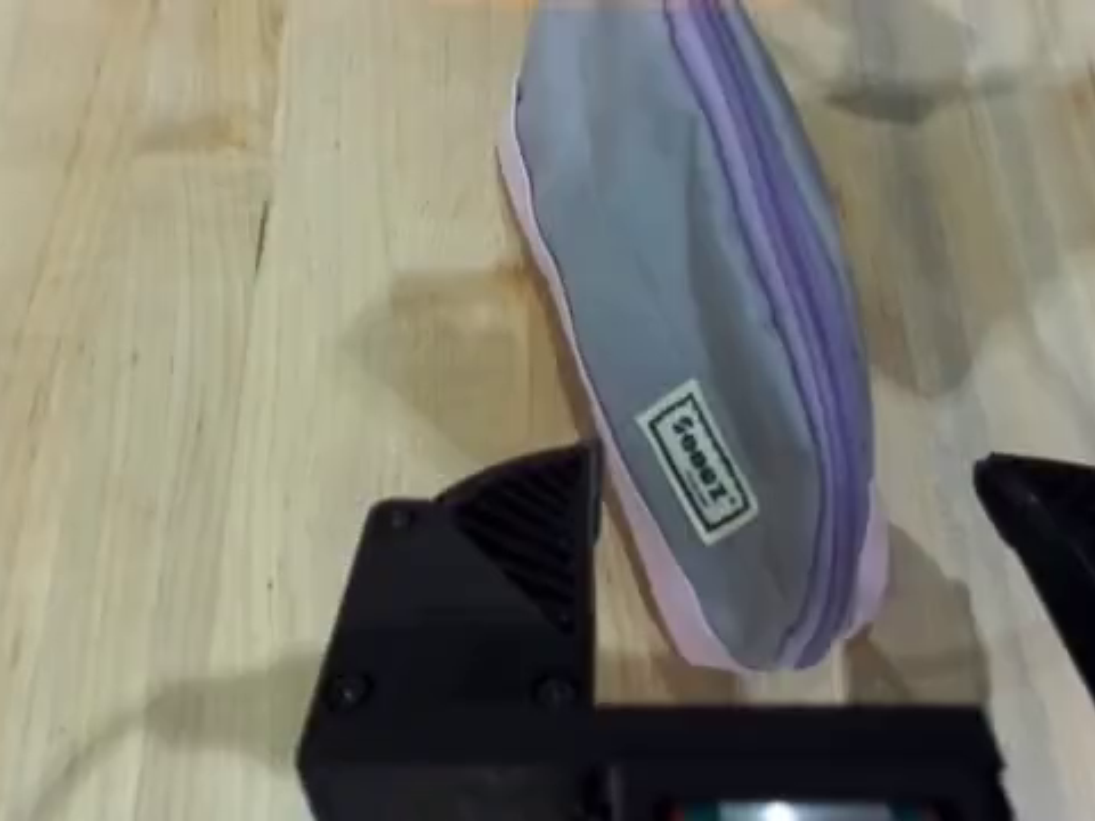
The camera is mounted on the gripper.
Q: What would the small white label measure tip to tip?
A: 38mm
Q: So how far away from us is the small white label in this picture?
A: 204mm
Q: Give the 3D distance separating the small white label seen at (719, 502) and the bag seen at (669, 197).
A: 80mm
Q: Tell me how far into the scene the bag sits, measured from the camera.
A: 215mm
